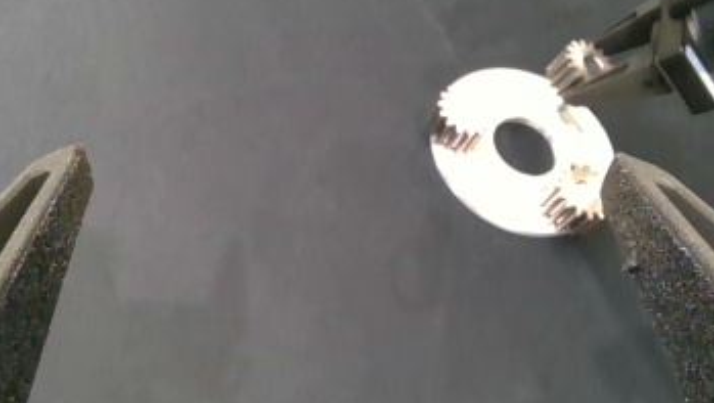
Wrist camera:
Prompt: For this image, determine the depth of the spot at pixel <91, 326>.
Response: 369 mm

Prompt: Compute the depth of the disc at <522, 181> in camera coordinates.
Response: 484 mm

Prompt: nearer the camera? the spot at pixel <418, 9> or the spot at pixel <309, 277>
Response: the spot at pixel <309, 277>

